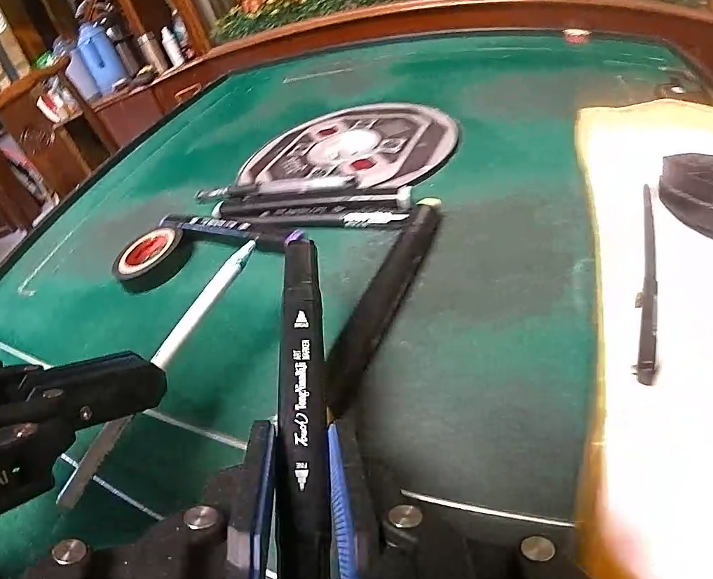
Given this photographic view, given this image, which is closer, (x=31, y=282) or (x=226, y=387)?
(x=226, y=387)

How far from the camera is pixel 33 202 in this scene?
2699 mm

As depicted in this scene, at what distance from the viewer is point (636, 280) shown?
7.01 inches

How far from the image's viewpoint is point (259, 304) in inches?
9.33

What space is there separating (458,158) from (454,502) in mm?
242

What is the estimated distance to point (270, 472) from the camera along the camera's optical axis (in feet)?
0.312

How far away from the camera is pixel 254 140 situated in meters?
0.435

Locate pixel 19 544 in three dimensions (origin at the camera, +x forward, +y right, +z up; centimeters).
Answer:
(14.3, -17.2, -13.2)

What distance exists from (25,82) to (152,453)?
125.0 centimetres

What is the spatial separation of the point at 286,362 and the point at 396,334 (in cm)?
7.8

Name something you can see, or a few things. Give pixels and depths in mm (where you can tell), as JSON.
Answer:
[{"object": "white pen", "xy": [199, 310]}, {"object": "black marker", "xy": [301, 352], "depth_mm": 135}]

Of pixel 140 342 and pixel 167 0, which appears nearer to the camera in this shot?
pixel 140 342

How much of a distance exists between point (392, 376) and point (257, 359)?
0.226ft

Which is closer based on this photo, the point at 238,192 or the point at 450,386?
the point at 450,386

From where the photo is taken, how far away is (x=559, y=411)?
0.497ft

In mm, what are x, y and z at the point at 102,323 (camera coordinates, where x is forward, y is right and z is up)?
(263, -177, -22)

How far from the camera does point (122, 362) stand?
0.474ft

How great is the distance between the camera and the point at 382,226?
259 mm
